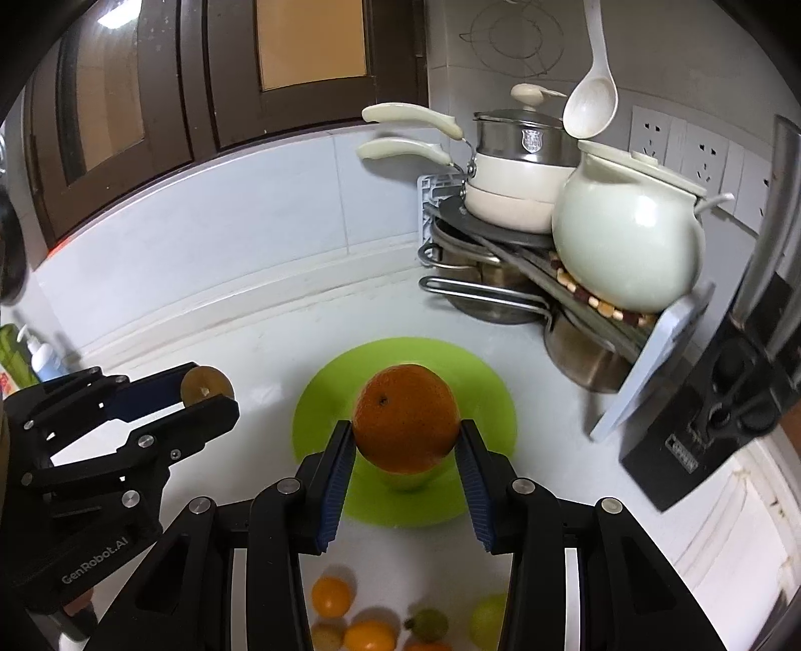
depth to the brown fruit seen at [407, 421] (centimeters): 9.9
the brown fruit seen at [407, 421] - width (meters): 0.038
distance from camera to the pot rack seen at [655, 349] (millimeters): 168
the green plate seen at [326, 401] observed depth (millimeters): 315
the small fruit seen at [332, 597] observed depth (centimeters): 16.0
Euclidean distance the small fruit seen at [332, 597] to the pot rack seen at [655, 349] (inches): 11.5
